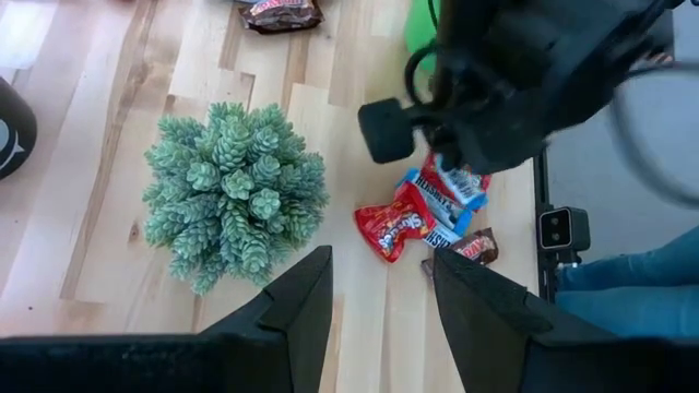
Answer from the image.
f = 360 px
> Dragging the mouse pointer from the brown candy bar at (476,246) to the plant in this image, which way would it move, left or right?
Left.
> Sweeping sideways from the photo's centre, which direction gets you to the edge without ever passing the plant, right or left?
Right.
> With x growing to the right, is centre_x minus the brown candy bar's x less than zero?
Yes.
